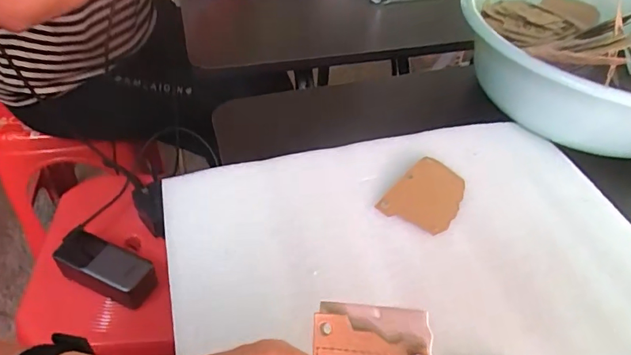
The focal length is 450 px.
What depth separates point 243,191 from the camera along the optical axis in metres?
0.379

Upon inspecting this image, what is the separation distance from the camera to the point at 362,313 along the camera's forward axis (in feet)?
0.682

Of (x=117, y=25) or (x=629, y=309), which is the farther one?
(x=117, y=25)

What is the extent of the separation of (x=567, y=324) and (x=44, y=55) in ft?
2.694

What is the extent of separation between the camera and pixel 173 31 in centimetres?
97.2

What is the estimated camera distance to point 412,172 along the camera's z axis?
1.288 ft

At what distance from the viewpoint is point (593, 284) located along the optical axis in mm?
330

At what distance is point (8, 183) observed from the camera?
3.139 ft

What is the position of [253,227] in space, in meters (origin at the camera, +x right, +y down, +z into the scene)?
(-0.050, 0.040, 0.359)

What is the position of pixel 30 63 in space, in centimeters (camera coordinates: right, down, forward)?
(-47.5, -18.9, 74.9)

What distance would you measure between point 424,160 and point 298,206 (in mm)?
122

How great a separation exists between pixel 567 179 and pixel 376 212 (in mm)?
188

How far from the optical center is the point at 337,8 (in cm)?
72.3

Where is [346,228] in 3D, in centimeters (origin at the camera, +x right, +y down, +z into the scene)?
(2.5, 4.1, 36.4)

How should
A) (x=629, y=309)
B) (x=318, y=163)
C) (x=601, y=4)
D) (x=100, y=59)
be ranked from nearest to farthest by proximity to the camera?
(x=629, y=309) < (x=318, y=163) < (x=601, y=4) < (x=100, y=59)

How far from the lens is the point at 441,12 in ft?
2.349

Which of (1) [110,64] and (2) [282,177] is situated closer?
(2) [282,177]

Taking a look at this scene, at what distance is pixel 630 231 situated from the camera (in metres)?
0.374

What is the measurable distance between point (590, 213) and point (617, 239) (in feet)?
0.094

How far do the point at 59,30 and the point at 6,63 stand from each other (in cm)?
10.8

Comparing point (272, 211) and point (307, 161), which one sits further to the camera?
point (307, 161)

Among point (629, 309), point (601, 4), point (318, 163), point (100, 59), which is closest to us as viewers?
point (629, 309)

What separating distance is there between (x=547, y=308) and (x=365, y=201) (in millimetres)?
153
